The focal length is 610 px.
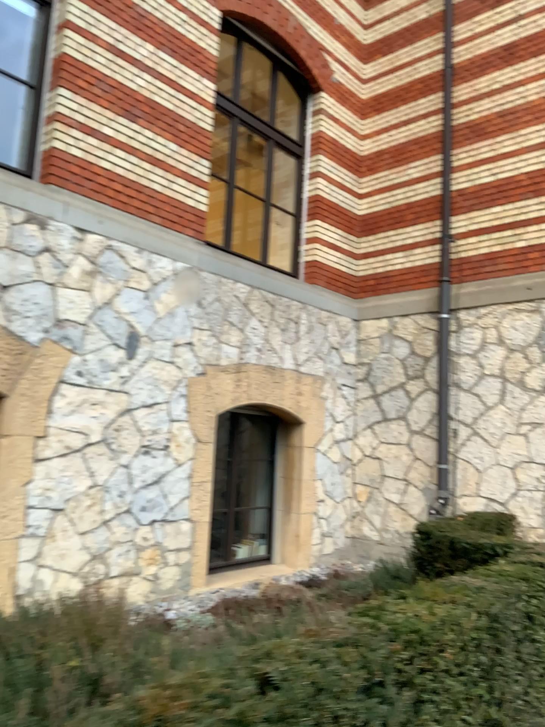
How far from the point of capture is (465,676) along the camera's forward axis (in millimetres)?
2158

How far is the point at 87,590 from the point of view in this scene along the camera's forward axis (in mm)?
4465

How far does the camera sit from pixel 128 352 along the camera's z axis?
4.88 meters

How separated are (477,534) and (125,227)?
3.50 m

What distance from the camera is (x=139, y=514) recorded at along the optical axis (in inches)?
192

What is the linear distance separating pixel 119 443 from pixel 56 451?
537 mm

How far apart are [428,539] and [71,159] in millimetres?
3840

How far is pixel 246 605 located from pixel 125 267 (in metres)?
2.74

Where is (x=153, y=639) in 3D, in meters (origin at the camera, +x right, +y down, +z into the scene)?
(-0.58, 1.40, 3.00)

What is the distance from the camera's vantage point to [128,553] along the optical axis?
4.79 meters

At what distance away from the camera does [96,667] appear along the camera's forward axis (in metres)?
2.48

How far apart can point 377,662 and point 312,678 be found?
0.95 ft

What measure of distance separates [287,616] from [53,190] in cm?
340

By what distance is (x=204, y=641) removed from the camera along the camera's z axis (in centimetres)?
311

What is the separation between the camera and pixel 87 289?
4.66 meters

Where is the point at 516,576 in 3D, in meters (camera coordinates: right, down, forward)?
(1.07, 0.97, 2.66)

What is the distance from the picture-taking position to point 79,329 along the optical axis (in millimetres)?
4582

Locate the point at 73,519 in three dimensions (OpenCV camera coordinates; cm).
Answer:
(-144, 120, 445)
